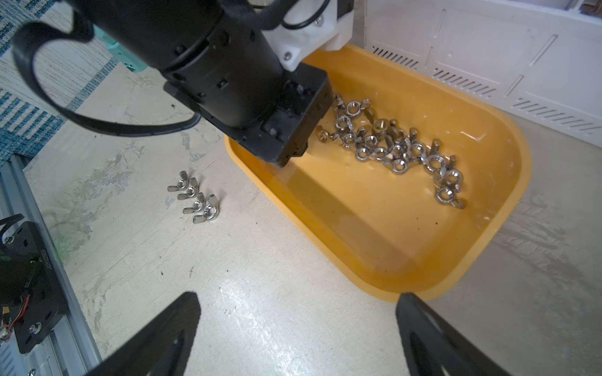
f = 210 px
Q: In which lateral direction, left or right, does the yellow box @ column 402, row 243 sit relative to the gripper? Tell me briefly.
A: Right!
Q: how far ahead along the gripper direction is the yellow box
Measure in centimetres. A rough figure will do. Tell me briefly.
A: Estimated 10 centimeters.
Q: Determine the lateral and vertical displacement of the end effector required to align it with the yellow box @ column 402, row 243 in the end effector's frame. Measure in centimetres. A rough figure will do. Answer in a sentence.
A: It's 10 centimeters to the right and 5 centimeters down.
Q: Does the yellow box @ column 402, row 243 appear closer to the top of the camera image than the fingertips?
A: Yes.
